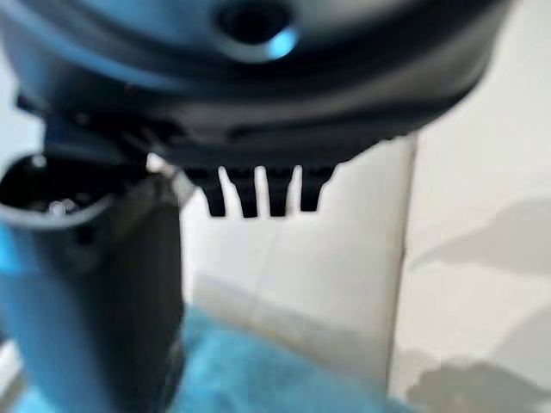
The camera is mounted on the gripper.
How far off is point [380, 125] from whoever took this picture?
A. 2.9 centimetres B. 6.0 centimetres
B
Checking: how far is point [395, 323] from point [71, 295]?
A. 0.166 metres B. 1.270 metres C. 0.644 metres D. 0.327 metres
D
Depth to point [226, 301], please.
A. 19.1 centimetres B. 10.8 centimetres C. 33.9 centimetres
C
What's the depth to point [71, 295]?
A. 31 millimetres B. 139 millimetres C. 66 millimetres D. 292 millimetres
C
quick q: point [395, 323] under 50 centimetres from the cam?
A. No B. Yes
B
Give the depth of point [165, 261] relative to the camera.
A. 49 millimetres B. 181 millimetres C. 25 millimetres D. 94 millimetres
D
